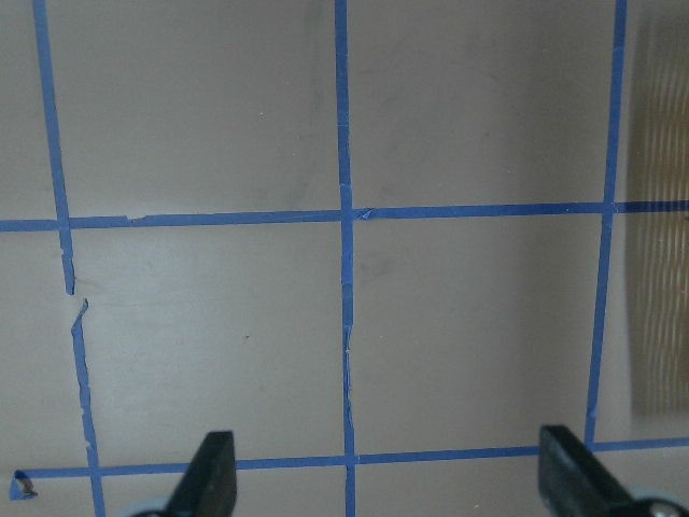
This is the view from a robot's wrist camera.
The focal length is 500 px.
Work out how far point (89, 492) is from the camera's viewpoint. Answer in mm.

484 millimeters.

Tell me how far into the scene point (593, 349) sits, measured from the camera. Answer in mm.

480 millimeters.

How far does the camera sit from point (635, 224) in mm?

458 millimeters.

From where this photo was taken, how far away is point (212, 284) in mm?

450 millimeters.

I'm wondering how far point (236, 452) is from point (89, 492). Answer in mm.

148 millimeters.

